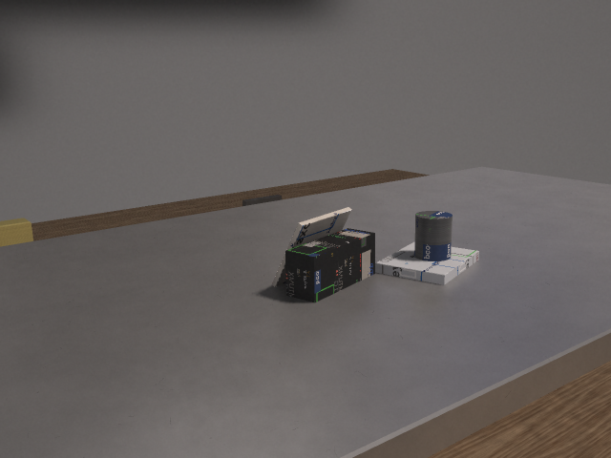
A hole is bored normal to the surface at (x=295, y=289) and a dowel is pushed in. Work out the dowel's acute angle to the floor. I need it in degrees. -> 0
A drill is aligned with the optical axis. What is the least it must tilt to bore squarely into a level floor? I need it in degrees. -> 76
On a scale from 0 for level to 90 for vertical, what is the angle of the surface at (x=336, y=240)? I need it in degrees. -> 0
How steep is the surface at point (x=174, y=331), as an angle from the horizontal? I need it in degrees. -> 0
